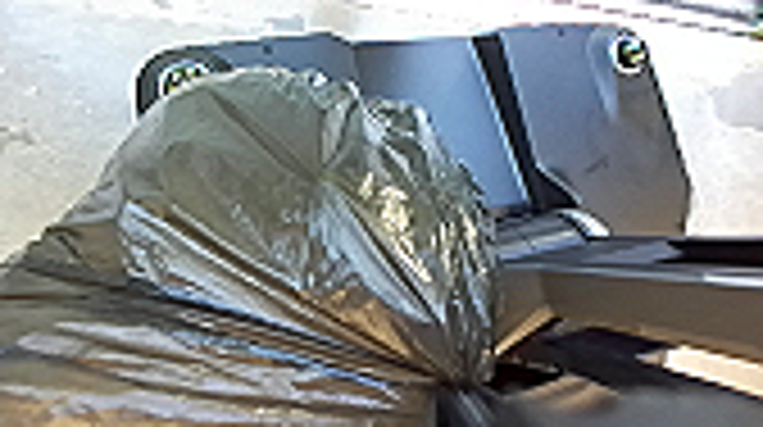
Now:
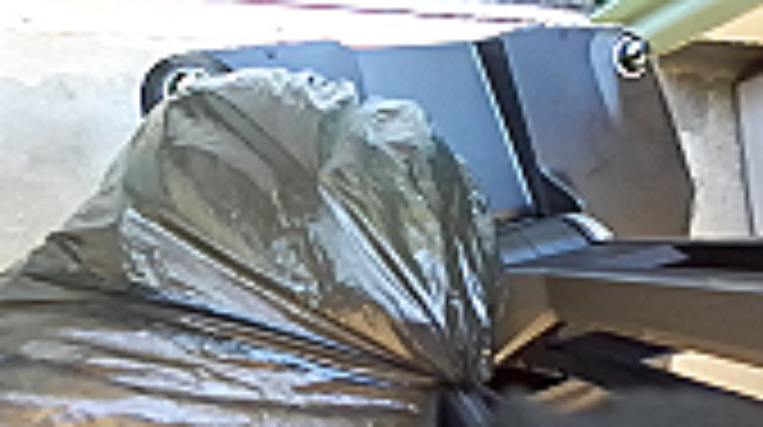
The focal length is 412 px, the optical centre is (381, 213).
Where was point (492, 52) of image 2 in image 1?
[489, 47]
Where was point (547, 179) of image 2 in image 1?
[542, 174]
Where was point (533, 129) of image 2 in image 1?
[529, 123]
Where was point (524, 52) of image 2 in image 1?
[523, 48]
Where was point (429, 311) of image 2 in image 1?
moved
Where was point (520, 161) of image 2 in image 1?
[515, 154]
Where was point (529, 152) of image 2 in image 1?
[524, 145]
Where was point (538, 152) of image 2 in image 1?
[533, 144]
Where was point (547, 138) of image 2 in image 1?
[543, 134]
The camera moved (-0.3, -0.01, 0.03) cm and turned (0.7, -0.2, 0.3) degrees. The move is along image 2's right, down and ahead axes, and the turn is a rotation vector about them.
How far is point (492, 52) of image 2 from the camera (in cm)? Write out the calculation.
Same point in image 1: (489, 47)
Lens distortion: small
Corrected for the turn = (489, 47) rotated by (-0.7, 0.2, -0.3) degrees = (489, 52)
Shift in x = 489 − 492 = -3 px, too small to triangulate
Depth ≈ 53.8 cm
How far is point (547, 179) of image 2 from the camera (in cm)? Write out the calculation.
Same point in image 1: (542, 174)
Lens distortion: small
Corrected for the turn = (542, 174) rotated by (-0.7, 0.2, -0.3) degrees = (543, 178)
Shift in x = 543 − 547 = -4 px, too small to triangulate
Depth ≈ 50.1 cm
